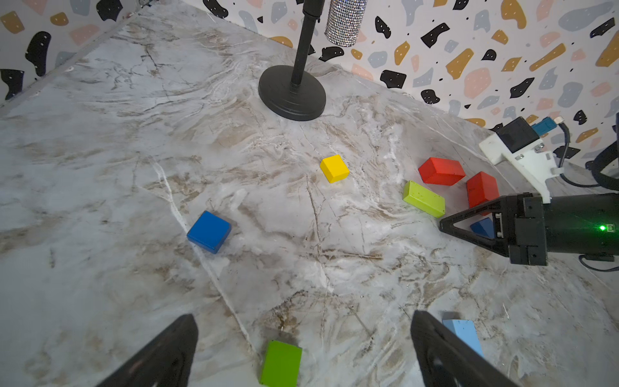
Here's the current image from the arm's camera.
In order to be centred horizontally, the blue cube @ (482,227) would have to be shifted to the left.
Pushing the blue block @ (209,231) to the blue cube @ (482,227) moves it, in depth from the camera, farther
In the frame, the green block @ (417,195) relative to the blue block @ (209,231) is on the right.
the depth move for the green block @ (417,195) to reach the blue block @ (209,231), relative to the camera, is closer
